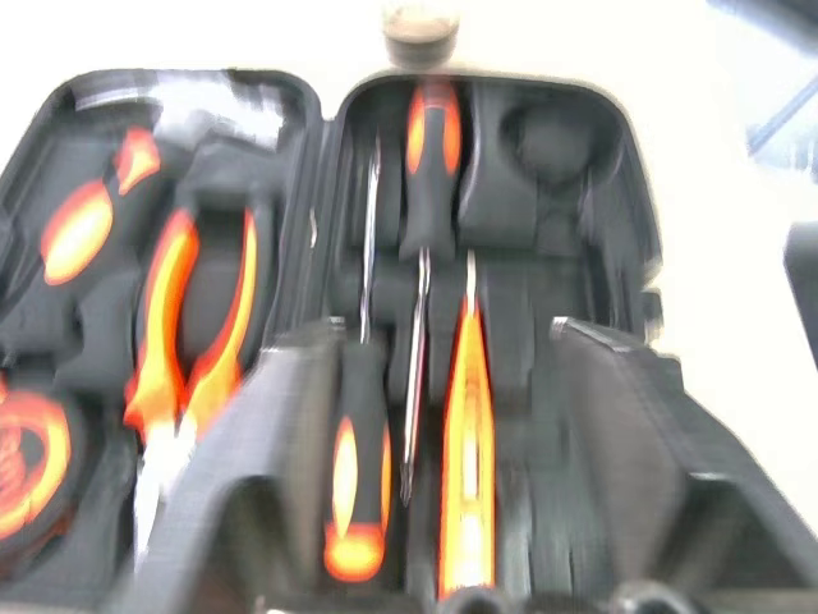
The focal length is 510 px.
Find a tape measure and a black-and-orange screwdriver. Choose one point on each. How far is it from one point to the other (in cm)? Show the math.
Tape measure: pixel (44, 434), depth: about 17.7 cm
Black-and-orange screwdriver: pixel (432, 131), depth: about 22.6 cm
Difference across the image: about 18.7 cm
Depth difference = 22.6 - 17.7 = 4.9 cm
Straight-line distance = sqrt(difference across the image^2 + depth difference^2) = sqrt(18.7^2 + 4.9^2) = 19.3 cm
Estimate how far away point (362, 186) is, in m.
0.224
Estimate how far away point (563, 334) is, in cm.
14.5
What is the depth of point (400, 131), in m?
0.239
